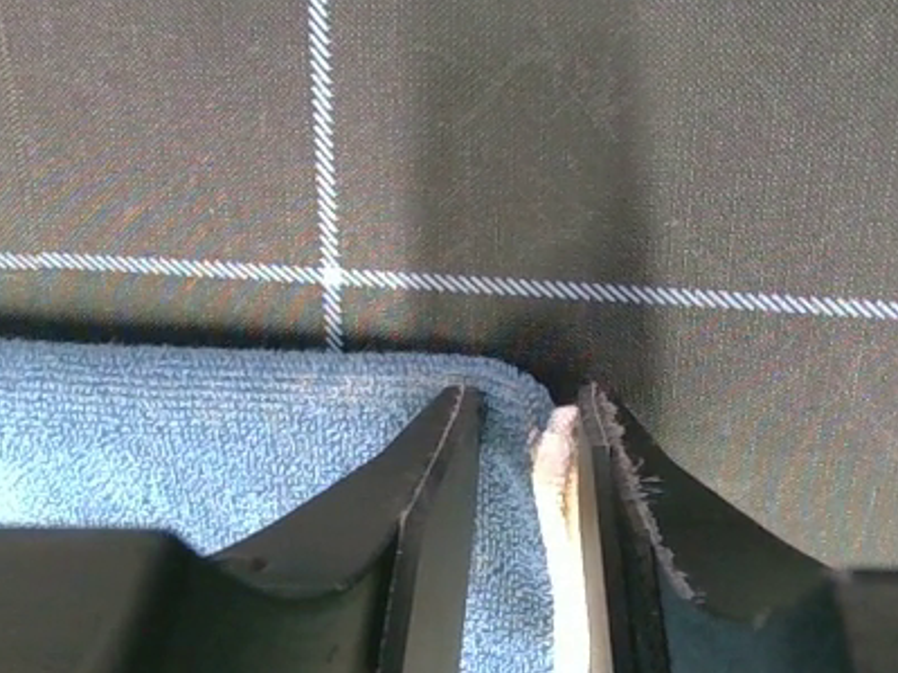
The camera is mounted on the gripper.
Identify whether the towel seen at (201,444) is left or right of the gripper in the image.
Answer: left
